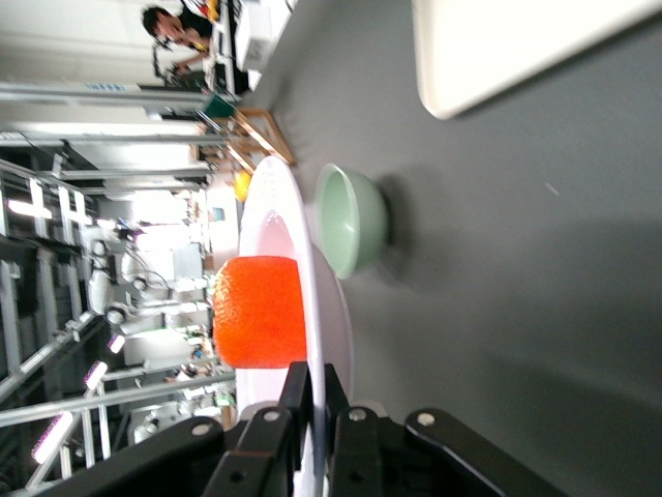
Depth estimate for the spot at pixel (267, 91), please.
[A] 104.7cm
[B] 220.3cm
A
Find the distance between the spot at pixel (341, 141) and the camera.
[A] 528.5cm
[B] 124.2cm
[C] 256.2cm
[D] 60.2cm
D
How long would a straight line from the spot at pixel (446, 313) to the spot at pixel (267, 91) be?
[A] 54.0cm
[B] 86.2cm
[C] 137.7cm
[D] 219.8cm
B
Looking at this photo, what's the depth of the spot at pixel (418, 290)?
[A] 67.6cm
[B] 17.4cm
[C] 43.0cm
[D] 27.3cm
C
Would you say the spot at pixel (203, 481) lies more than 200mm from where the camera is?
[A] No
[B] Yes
A
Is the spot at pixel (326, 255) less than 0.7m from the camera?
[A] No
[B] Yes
B
